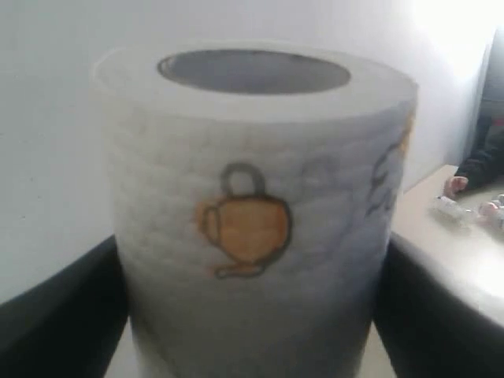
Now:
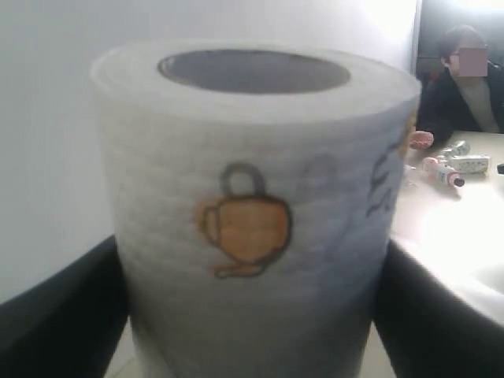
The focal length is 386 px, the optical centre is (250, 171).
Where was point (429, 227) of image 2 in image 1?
[482, 272]
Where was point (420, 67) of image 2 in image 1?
[482, 110]
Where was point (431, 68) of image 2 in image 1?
[495, 112]
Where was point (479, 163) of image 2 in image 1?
out of view
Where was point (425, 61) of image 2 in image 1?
[489, 104]
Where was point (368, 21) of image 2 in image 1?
[435, 59]
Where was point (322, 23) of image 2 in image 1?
[391, 56]
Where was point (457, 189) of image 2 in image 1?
out of view
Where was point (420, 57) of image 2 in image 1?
[484, 99]
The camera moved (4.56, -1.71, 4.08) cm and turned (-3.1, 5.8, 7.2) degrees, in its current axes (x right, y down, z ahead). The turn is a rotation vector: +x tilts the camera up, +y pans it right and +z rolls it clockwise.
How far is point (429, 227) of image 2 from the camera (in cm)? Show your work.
Same point in image 1: (482, 272)
Lens distortion: small
Corrected for the turn = (482, 272) rotated by (3.1, -5.8, -7.2) degrees = (438, 220)
Parallax in x = 438 − 429 = 9 px, too small to triangulate
Depth ≈ 114.4 cm
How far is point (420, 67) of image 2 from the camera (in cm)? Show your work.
Same point in image 1: (482, 110)
Lens distortion: small
Corrected for the turn = (482, 110) rotated by (3.1, -5.8, -7.2) degrees = (424, 67)
Parallax in x = 424 − 420 = 4 px, too small to triangulate
Depth ≈ 251.9 cm
